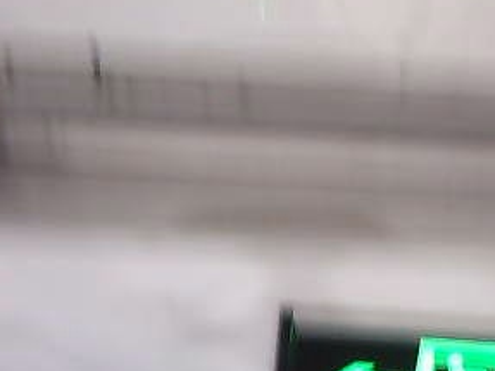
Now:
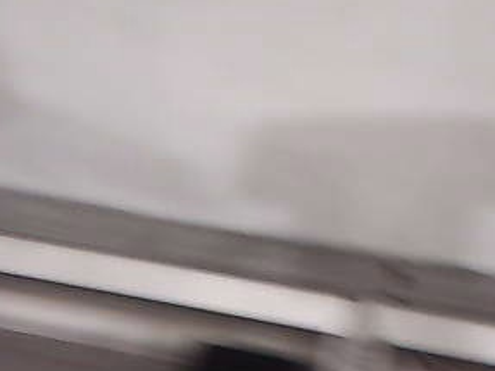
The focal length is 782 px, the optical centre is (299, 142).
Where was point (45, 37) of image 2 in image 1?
out of view
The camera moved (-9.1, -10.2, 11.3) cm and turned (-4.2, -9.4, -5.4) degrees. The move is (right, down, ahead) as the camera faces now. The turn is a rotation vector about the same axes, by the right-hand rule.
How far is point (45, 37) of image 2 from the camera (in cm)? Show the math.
Match in image 1: out of view, so can't triangulate
Estimated depth ≈ 22.4 cm
